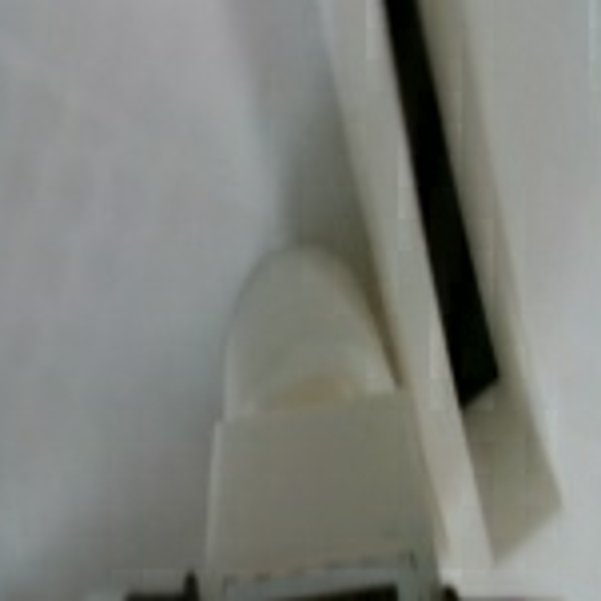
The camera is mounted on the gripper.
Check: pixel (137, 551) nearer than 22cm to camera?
yes

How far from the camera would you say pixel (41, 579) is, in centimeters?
14.0cm

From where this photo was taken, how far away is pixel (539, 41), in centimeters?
10.1cm

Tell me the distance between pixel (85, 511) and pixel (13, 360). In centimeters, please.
2.5cm

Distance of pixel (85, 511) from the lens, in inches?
5.4in

